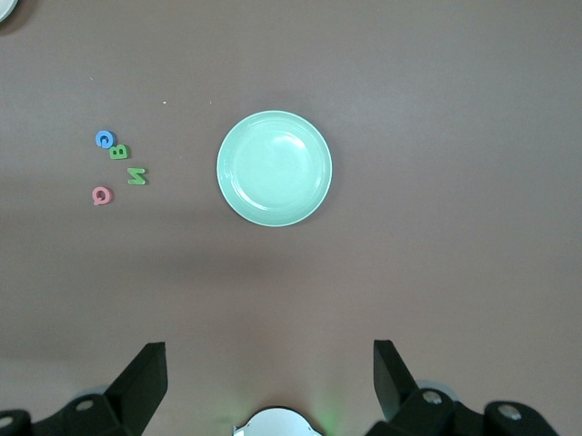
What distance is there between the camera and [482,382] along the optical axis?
0.69 meters

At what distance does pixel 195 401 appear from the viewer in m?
0.72

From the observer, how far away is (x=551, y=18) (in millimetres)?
566

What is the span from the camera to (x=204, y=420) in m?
0.73

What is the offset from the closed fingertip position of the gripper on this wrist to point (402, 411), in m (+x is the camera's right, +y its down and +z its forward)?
(0.042, -0.005, -0.064)

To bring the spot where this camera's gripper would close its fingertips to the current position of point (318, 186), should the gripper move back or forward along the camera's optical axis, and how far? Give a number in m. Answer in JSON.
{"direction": "forward", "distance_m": 0.453}

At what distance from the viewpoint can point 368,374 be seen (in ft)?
2.28

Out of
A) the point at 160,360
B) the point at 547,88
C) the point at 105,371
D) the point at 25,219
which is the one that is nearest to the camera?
the point at 160,360

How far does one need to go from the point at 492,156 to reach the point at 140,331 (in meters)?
0.74

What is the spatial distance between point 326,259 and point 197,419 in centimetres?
43.7

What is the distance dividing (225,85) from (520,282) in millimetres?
642

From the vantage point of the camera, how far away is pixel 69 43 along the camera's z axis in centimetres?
60.2

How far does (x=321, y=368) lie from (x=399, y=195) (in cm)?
37.0

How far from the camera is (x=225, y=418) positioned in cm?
72.5

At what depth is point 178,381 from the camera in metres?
0.71

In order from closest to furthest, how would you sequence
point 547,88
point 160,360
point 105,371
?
point 160,360 < point 547,88 < point 105,371

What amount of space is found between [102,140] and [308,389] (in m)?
0.62

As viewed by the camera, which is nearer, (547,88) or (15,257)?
(547,88)

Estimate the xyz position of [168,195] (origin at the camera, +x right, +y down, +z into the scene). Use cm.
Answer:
(-22.8, -4.3, 64.3)

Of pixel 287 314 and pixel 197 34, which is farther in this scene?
pixel 287 314

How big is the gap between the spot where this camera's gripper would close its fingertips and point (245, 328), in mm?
550

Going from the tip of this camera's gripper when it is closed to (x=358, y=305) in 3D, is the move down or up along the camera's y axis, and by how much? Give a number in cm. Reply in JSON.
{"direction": "down", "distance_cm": 10.4}

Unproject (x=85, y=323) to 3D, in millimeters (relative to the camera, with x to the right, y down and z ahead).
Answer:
(-414, 209, 698)

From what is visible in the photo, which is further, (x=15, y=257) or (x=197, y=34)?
(x=15, y=257)

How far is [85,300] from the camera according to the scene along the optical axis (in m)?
0.69

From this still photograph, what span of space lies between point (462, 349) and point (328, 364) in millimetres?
261

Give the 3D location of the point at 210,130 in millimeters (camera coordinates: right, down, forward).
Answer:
(-146, -157, 619)
